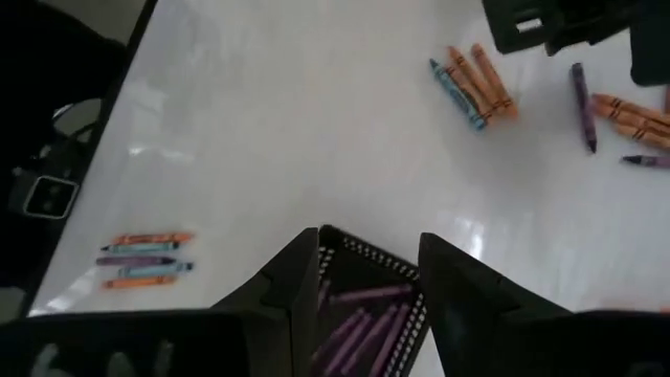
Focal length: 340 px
Switching this landscape shot to portrait by rotating it 90 degrees to the right, is the orange crayon at (477, 51) above or below the teal-blue crayon at (148, 271)?
below
If the teal-blue crayon at (148, 271) were moved slightly leftward in the frame, would it get farther from the purple crayon at (578, 69) in the image?
yes
If grasping right here misses the purple crayon at (578, 69), was the gripper too far to the left or right in the camera view?
left
